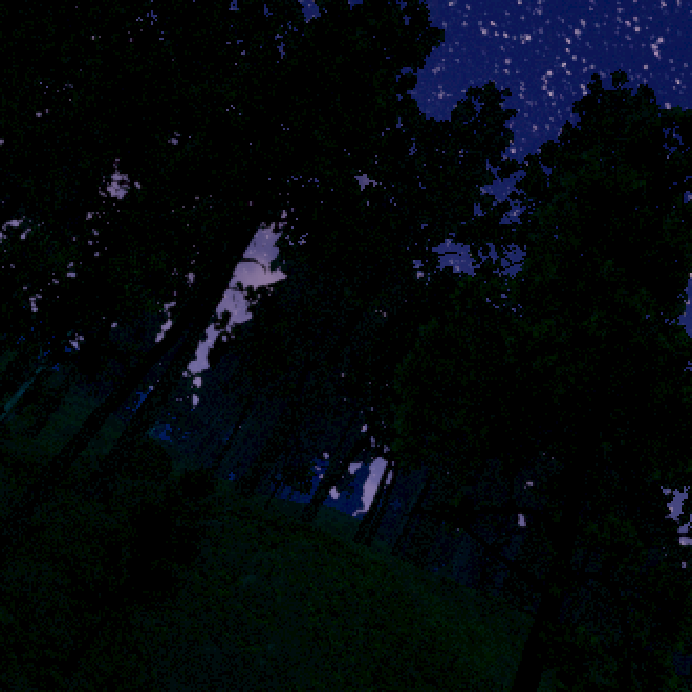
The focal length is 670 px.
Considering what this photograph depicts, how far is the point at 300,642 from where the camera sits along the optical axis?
2857 centimetres

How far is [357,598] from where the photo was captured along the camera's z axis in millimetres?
32719

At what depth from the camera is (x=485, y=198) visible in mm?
59187

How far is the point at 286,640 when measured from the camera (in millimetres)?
28150

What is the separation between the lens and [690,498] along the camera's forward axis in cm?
5145

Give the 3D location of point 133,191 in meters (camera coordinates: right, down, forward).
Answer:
(-7.17, -5.45, 23.07)

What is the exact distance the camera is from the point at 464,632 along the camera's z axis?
3720 cm

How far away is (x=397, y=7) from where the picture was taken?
41111 millimetres

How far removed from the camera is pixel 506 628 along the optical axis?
3930 cm

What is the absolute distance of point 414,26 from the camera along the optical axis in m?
42.7
